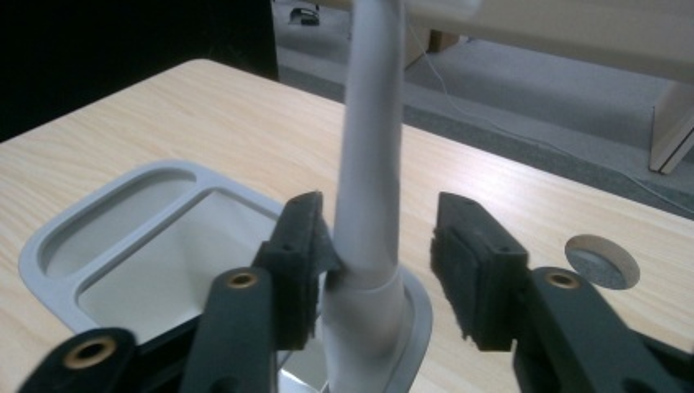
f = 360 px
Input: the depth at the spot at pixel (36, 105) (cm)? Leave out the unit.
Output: 79.2
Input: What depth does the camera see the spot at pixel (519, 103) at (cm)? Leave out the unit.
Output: 161.5
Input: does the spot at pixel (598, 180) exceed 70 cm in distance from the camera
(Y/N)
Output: Y
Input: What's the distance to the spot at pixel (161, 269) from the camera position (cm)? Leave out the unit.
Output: 16.4
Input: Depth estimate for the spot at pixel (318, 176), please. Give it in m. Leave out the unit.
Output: 0.334
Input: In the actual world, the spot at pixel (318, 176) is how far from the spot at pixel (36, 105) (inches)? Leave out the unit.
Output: 32.7
